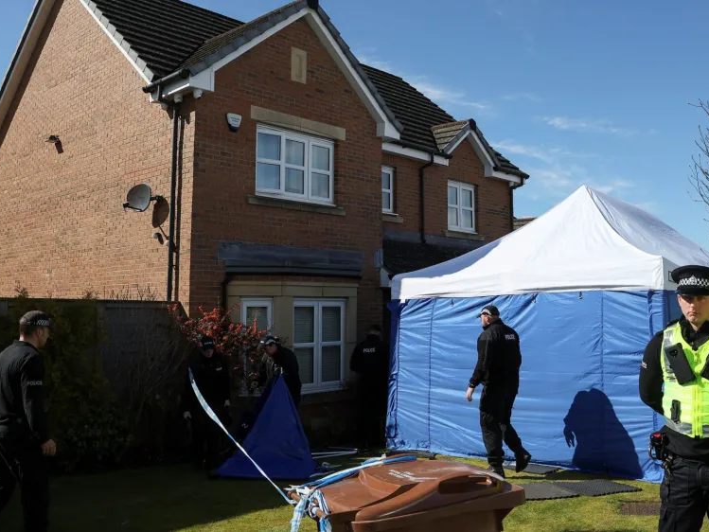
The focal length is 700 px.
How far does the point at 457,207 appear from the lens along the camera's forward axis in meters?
15.7

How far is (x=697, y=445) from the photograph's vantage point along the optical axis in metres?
3.87

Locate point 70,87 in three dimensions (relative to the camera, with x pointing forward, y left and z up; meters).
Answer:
(12.65, 5.00, 3.15)

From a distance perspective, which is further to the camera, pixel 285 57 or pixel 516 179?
pixel 516 179

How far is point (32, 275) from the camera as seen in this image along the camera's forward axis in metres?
13.1

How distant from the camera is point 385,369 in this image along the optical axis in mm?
10772

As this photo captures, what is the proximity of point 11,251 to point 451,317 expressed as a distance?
9034mm

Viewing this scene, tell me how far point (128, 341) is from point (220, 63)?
410 cm

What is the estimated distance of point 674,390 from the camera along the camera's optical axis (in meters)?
4.04

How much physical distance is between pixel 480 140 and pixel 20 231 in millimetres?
9718

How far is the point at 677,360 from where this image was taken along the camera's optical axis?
13.2ft

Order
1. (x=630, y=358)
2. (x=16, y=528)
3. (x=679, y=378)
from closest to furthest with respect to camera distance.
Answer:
1. (x=679, y=378)
2. (x=16, y=528)
3. (x=630, y=358)

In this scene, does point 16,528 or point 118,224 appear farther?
point 118,224

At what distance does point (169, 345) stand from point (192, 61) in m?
4.34

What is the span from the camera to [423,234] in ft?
47.5

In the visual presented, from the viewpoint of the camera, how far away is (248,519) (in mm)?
6576

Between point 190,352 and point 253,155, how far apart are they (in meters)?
3.06

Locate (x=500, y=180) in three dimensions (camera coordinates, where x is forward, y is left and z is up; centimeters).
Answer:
(1681, -356, 209)

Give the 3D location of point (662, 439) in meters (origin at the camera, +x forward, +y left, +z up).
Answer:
(4.10, -1.86, -1.05)

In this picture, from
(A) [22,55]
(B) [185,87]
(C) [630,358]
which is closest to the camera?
(C) [630,358]

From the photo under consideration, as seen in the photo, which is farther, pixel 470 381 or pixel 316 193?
pixel 316 193

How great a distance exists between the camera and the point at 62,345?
333 inches

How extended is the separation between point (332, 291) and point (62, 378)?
13.8 ft
